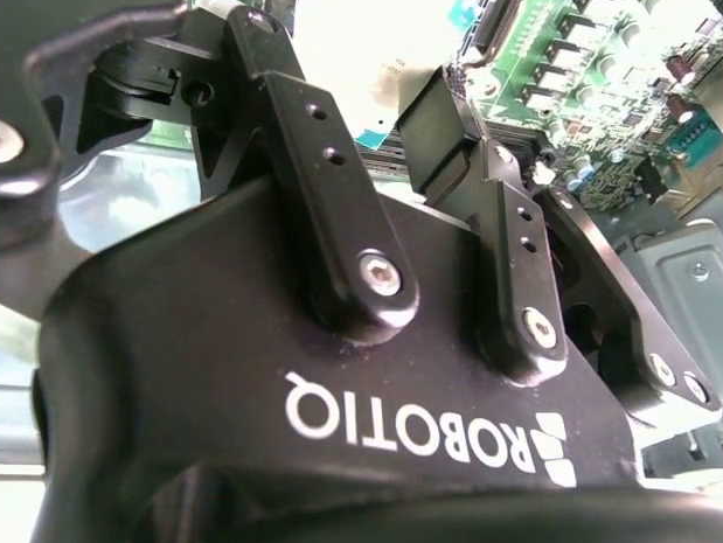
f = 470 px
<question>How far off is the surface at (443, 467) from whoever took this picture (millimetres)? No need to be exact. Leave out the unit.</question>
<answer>65</answer>
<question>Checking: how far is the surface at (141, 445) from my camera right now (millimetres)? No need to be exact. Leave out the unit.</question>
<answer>50</answer>
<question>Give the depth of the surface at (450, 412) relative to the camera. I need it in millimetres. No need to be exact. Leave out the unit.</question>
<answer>71</answer>
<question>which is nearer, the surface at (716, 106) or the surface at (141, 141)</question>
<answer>surface at (716, 106)</answer>
